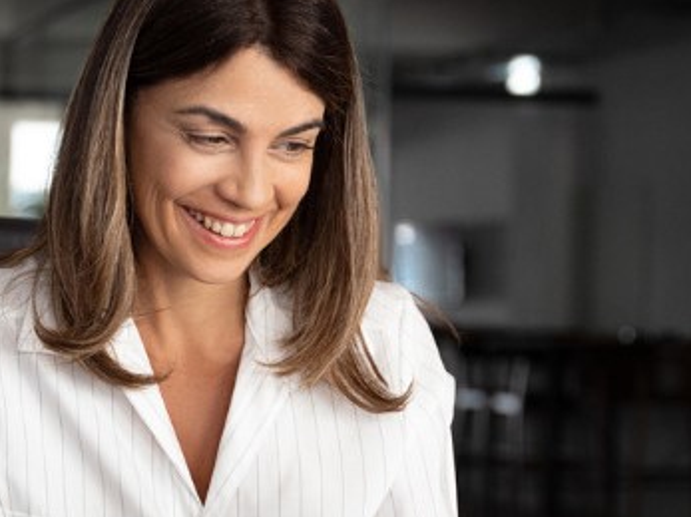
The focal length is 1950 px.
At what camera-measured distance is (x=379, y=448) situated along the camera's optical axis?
207 cm

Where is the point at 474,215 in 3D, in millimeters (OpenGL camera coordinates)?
(919, 302, -14040)

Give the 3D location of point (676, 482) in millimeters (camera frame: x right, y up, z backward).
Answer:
(1908, -1298, -11382)

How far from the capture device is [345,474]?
205cm

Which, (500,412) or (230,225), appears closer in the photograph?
(230,225)

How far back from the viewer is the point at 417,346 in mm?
2179

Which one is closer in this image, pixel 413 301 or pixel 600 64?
pixel 413 301

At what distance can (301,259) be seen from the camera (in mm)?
2195

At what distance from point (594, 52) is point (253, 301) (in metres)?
11.1

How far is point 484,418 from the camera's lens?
1241 cm

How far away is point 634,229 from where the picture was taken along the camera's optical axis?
40.9ft

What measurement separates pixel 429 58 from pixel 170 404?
1138 centimetres

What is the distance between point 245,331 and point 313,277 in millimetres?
99

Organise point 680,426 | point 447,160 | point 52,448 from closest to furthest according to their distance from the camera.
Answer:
1. point 52,448
2. point 680,426
3. point 447,160

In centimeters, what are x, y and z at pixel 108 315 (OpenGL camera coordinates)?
(-25, -6, -206)

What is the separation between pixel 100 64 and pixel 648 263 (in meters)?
10.5

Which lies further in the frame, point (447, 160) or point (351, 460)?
point (447, 160)

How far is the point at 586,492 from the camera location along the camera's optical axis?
11.7 metres

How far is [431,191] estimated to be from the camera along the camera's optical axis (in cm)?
1430

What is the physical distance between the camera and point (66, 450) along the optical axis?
201 cm

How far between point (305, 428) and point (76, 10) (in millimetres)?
3937

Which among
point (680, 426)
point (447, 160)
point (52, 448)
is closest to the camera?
point (52, 448)

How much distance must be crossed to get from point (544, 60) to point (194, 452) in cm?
1126
